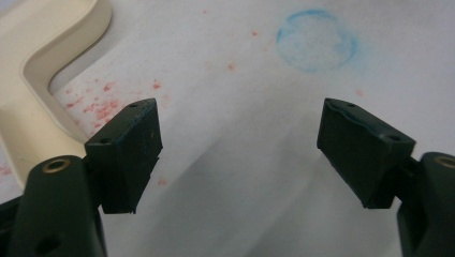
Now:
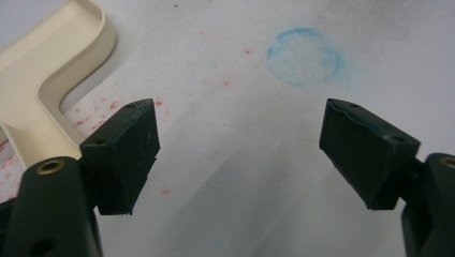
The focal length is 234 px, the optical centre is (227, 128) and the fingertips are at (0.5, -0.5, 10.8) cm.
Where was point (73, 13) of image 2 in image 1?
out of view
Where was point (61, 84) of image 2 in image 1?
[50, 61]
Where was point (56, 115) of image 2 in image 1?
[44, 96]
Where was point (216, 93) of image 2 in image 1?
[219, 77]
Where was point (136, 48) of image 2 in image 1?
[134, 26]
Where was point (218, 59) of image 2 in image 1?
[222, 40]
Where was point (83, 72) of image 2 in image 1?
[74, 50]
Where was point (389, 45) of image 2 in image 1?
[410, 30]
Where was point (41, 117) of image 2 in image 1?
[28, 98]
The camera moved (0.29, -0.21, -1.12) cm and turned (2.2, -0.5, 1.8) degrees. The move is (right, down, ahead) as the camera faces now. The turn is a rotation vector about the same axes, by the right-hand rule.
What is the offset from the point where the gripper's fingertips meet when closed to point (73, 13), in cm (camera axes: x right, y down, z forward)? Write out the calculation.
Match in image 1: out of view, so can't triangulate
Depth ≈ 21.0 cm
Right of the camera ≈ -14.0 cm
Down from the camera ≈ -10.5 cm
Offset = (right, down, depth) - fingertips = (-14.0, -10.5, 21.0) - (0.5, -0.5, 10.8) = (-14.5, -10.0, 10.2) cm
Would the fingertips close on that exact spot? no
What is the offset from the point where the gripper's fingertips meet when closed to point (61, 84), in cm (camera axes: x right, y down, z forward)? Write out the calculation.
Match in image 1: (50, 61)
Lens distortion: small
With the camera's turn undone = (50, 61) rotated by (-2.2, 0.5, -1.8) degrees = (53, 76)
Shift in x = 53 - 61 = -8 px, too small to triangulate
Depth ≈ 16.0 cm
Right of the camera ≈ -11.5 cm
Down from the camera ≈ -3.1 cm
Offset = (right, down, depth) - fingertips = (-11.5, -3.1, 16.0) - (0.5, -0.5, 10.8) = (-12.0, -2.6, 5.2) cm
Would the fingertips close on that exact spot? no
